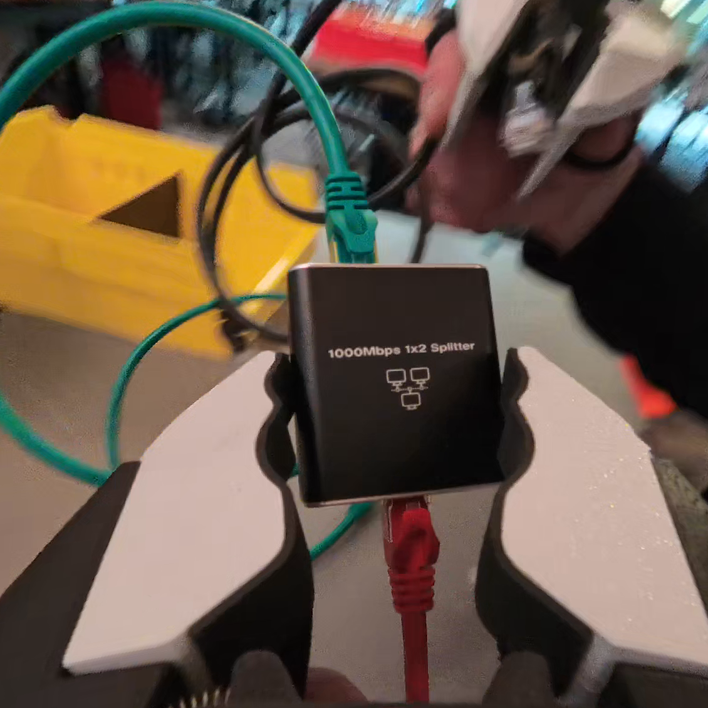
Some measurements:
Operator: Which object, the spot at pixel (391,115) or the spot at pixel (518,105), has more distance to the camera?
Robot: The spot at pixel (391,115), it's more distant.
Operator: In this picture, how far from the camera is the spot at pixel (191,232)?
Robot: I'd say 23.2 inches.
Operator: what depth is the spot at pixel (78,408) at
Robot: The depth is 14.5 inches.
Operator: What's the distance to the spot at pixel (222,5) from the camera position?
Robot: That's 149.6 inches.
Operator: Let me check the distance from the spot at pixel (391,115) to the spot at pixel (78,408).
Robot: Roughly 54.7 inches.
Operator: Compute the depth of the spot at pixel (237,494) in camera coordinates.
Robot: Around 3.2 inches.
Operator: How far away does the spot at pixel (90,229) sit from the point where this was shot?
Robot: 14.8 inches, roughly.
